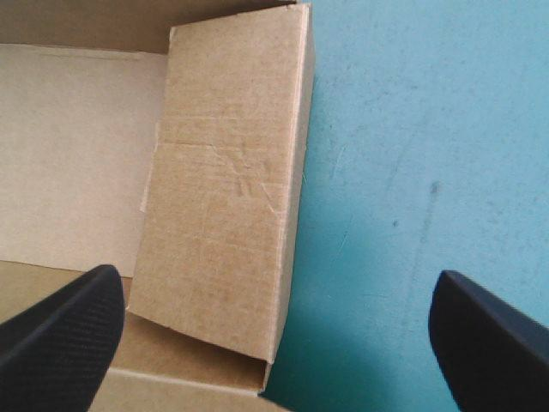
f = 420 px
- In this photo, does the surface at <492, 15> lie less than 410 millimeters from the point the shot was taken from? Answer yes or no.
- Yes
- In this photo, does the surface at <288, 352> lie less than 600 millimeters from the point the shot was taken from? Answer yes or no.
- Yes
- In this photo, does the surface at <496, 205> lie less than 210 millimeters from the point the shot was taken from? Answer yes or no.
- No
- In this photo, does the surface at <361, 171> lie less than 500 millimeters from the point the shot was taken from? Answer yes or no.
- Yes
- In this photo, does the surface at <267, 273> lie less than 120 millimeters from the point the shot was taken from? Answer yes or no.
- No
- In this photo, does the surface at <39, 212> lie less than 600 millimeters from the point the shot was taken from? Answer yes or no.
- Yes
